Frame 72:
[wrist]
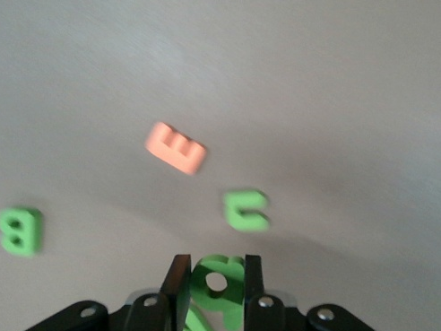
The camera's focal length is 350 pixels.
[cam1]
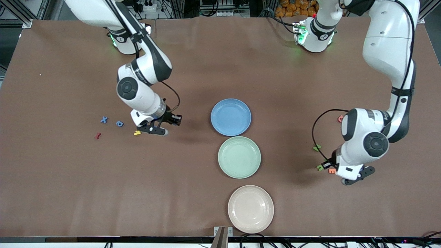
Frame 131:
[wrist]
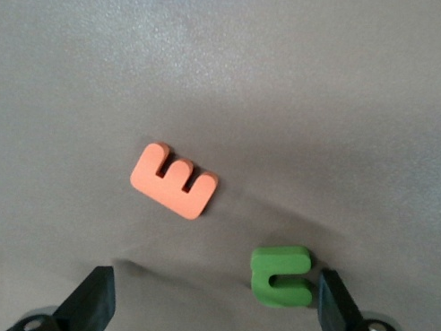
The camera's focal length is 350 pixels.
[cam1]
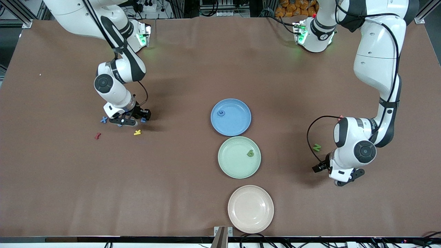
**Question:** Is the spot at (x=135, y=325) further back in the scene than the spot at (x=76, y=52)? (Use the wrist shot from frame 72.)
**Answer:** No.

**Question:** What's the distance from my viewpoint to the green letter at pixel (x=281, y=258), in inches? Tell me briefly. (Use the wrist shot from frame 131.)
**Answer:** About 5.5 inches from the camera.

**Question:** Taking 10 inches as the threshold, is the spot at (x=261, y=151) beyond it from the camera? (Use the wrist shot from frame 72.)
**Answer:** No.

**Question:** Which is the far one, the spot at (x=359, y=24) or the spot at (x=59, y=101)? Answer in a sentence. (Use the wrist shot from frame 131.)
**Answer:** The spot at (x=59, y=101) is further.

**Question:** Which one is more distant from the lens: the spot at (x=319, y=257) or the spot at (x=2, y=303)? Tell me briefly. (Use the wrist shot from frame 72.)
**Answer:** Farther: the spot at (x=2, y=303)

